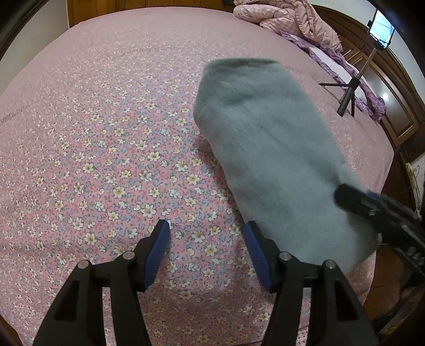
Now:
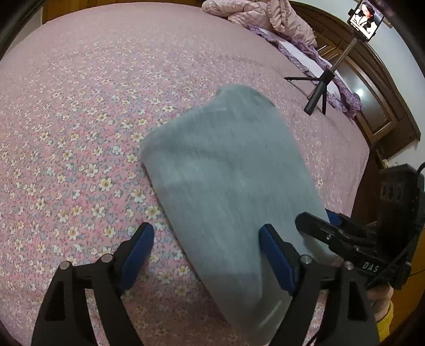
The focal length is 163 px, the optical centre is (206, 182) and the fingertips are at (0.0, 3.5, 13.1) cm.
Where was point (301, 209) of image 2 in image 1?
[341, 181]
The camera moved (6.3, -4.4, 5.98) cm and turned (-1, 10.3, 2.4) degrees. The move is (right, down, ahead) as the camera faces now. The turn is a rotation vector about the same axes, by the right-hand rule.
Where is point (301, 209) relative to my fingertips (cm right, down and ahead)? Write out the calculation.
Match in image 1: (341, 181)
Lens distortion: too large to triangulate
Depth ≈ 14.7 cm
Right of the camera ≈ 9.8 cm
Down from the camera ≈ 2.8 cm
Offset = (right, down, depth) - fingertips = (9.8, 2.8, 14.7) - (0.0, 3.5, 13.1) = (9.8, -0.7, 1.6) cm
Would closing now pinch that exact spot? no
